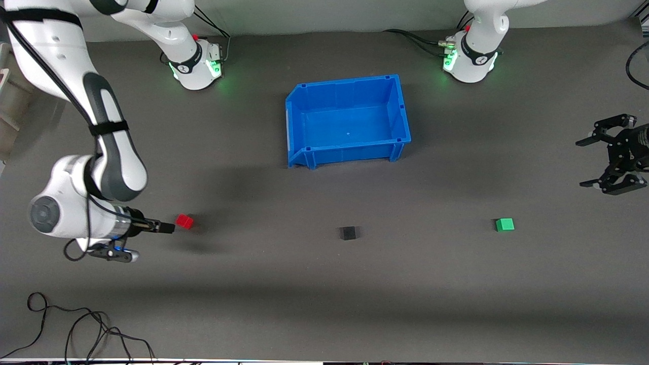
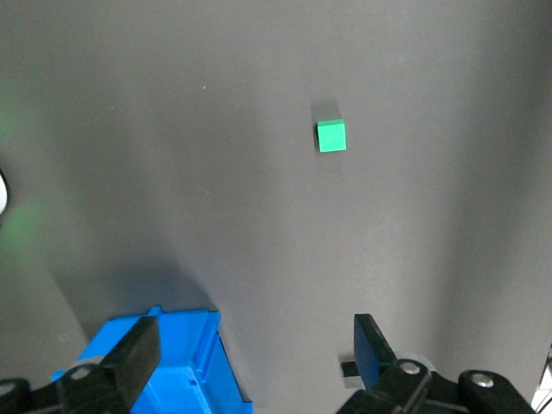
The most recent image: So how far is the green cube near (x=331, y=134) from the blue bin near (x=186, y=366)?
401 mm.
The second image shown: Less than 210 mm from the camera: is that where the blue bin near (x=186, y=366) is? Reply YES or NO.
NO.
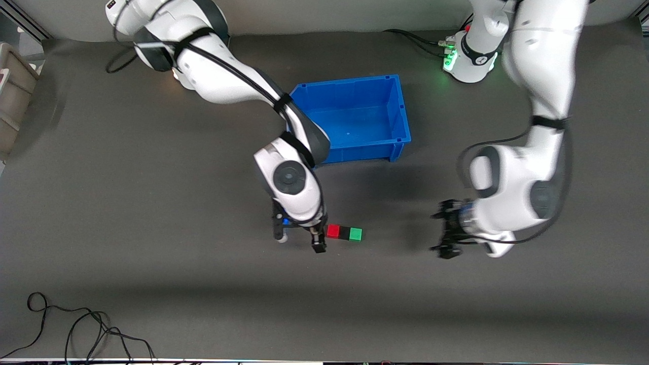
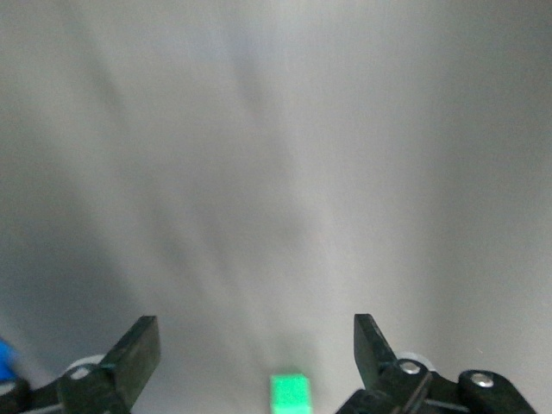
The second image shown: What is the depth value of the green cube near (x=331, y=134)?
445 mm.
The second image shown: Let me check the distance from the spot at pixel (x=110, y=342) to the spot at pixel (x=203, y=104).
462 mm.
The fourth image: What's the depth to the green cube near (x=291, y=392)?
341 mm.
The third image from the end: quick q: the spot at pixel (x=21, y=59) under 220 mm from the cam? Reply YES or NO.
NO.
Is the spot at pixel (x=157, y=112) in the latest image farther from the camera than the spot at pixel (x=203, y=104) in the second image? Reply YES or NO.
NO.
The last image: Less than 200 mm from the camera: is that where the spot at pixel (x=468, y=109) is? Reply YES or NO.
NO.
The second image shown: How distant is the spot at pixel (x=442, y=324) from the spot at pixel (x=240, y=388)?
452 mm.
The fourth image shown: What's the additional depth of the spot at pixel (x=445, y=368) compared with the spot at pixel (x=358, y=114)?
122 mm.
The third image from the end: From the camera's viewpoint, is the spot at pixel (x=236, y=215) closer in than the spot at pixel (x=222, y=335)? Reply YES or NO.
YES.
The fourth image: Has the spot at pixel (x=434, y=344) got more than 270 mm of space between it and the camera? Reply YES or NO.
YES.
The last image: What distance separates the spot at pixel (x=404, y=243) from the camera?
287 mm.
